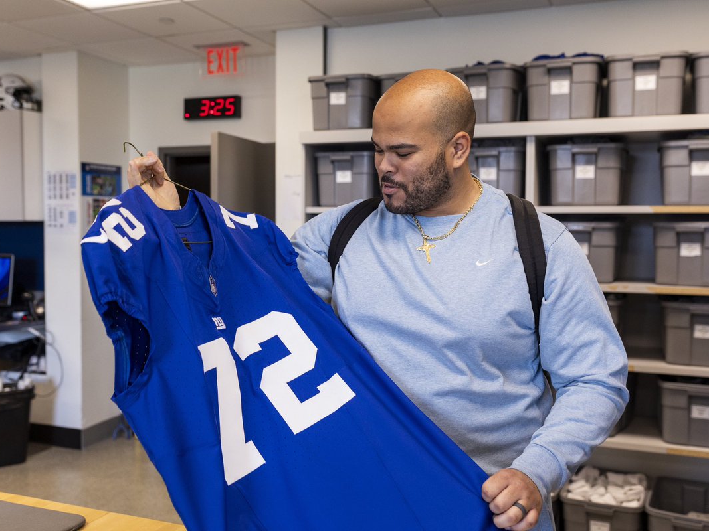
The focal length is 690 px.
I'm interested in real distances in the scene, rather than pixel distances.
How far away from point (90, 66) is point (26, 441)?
2.66m

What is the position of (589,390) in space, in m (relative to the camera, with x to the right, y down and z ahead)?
(0.46, 0.25, 1.35)

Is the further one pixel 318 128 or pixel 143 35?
pixel 143 35

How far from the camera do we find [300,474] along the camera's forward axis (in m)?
1.31

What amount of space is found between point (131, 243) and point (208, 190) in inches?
168

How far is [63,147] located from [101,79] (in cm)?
59

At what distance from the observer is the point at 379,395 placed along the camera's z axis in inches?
56.4

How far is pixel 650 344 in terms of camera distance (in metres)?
3.48

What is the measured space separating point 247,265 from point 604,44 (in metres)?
2.75

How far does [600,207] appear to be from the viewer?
3.10m

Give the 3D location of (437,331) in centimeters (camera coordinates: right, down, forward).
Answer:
(17, 14, 142)

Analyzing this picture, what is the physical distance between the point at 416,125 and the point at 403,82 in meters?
0.11

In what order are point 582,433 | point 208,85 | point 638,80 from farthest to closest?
point 208,85 → point 638,80 → point 582,433

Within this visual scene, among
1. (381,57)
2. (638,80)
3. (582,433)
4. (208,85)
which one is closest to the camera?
(582,433)

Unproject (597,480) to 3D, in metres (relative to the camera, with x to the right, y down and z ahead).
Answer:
(1.19, 1.06, 3.38)

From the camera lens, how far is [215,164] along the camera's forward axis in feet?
12.3

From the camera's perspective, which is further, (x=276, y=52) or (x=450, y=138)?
(x=276, y=52)

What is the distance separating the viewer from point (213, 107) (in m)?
5.09

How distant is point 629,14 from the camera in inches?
136

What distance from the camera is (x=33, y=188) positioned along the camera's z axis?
5.02 meters

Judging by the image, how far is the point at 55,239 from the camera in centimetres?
496

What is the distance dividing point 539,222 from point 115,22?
345 cm
